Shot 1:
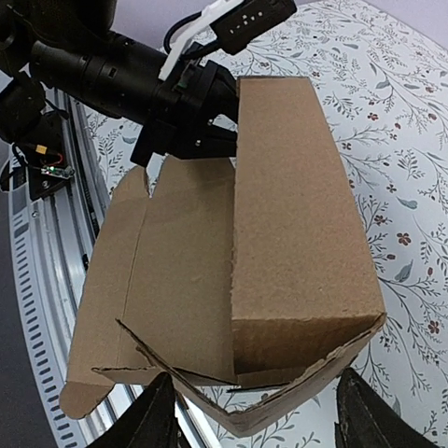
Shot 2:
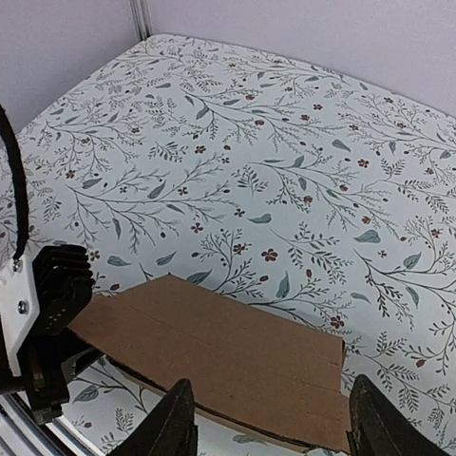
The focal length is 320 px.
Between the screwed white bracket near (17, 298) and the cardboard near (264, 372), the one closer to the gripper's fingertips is the cardboard.
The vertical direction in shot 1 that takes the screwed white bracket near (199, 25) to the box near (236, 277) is down.
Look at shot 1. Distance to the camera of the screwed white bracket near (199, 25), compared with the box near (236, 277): farther.
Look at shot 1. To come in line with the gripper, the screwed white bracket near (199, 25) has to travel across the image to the right.
